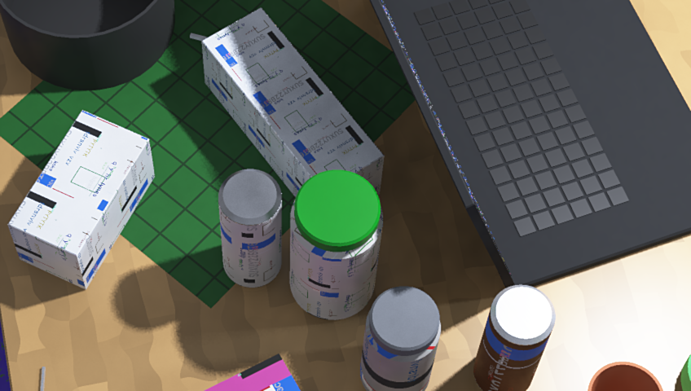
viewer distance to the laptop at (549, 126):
1.5 m
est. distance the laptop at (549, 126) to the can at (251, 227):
0.3 m
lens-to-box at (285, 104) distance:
1.4 m
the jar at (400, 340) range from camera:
1.2 m
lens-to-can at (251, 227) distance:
1.3 m
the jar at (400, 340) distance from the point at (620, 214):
0.3 m
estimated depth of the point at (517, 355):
1.3 m
